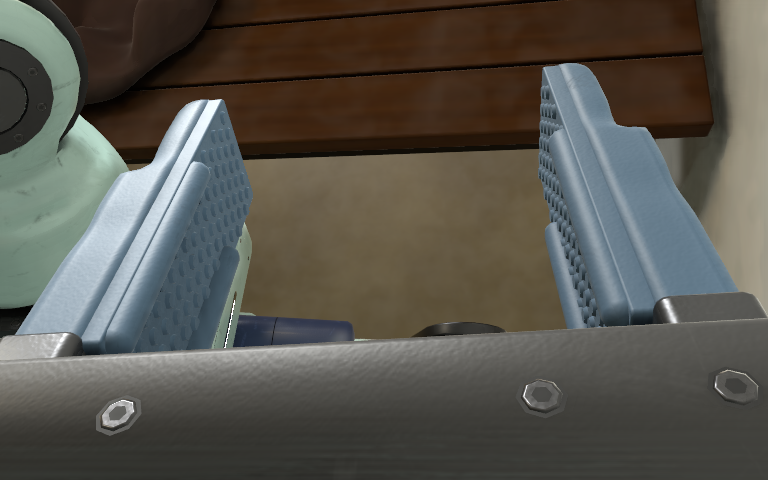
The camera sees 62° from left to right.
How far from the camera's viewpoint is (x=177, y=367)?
0.230ft

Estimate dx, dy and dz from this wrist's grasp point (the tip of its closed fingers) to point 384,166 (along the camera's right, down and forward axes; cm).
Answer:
(0.0, -10.4, 96.2)

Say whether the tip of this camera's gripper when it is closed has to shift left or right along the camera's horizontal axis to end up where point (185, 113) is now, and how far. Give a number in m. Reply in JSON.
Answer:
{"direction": "left", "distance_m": 0.045}

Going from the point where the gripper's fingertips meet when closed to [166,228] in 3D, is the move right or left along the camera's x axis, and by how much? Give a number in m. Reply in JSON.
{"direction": "left", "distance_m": 0.038}

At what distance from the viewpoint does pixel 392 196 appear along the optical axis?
1.087m

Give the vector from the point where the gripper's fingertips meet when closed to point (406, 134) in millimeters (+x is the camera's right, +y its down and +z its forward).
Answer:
(21, -75, 445)

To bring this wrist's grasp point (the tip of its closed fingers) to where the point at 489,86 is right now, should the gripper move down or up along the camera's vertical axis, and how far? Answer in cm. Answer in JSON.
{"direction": "up", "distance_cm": 12.1}

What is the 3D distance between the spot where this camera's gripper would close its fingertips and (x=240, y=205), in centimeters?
3.9

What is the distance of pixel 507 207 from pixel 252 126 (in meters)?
0.527

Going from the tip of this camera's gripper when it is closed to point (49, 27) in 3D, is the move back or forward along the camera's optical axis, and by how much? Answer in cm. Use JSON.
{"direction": "forward", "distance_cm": 14.4}

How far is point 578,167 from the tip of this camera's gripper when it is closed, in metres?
0.056

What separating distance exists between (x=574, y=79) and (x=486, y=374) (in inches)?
3.39

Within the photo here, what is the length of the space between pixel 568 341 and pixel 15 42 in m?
0.303

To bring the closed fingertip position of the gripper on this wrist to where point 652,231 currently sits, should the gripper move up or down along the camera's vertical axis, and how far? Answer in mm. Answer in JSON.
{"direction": "down", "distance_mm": 24}

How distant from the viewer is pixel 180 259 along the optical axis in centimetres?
11.7

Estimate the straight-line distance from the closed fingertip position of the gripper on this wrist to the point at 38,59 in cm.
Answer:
22.5

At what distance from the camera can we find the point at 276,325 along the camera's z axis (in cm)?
55.6

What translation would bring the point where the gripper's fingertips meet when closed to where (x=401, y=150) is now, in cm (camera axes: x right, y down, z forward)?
(1.8, -7.0, 51.7)

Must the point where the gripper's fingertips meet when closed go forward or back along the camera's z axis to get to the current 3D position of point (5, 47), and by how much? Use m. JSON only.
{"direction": "forward", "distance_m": 0.129}

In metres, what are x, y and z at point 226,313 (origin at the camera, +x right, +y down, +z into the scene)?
(-0.116, 0.054, 0.467)
